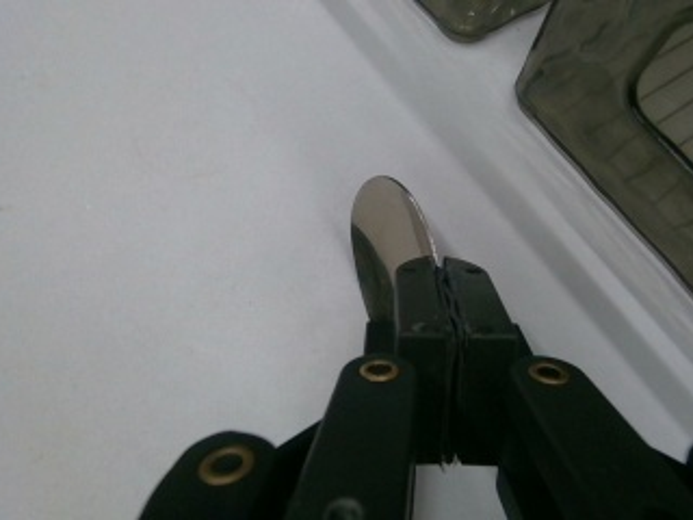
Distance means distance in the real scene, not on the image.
The Euclidean distance from the spot at [206, 135] to the spot at [14, 399] measures 3.5 in.
The camera sees the spot at [687, 276] at a depth of 4.9 in.
Looking at the spot at [40, 33] and the spot at [611, 308], the one further back is the spot at [40, 33].
